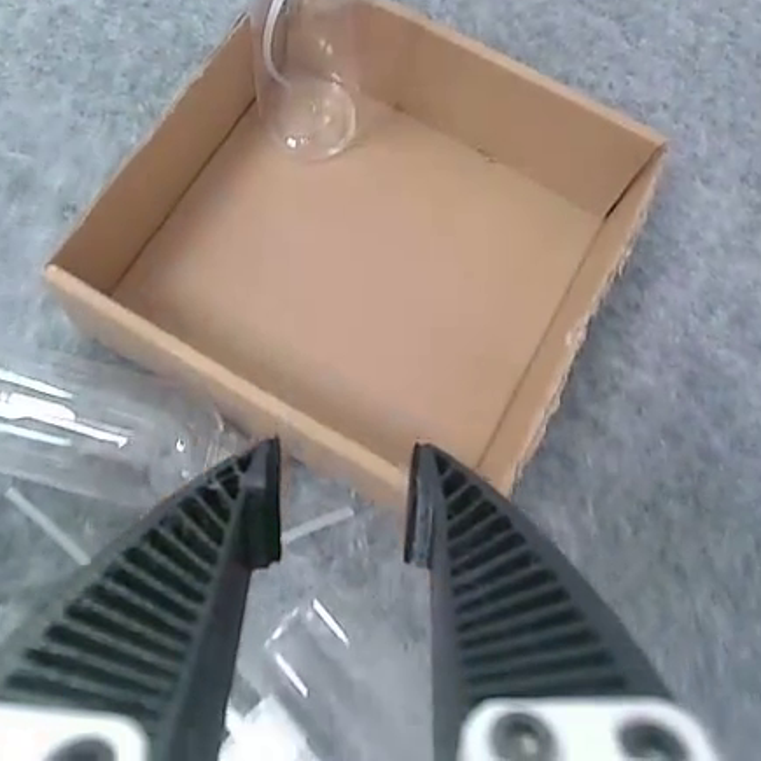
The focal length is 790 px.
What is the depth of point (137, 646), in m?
0.09
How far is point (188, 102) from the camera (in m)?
0.30
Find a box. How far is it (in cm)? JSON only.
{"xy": [377, 270], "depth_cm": 32.1}
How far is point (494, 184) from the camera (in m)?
0.34
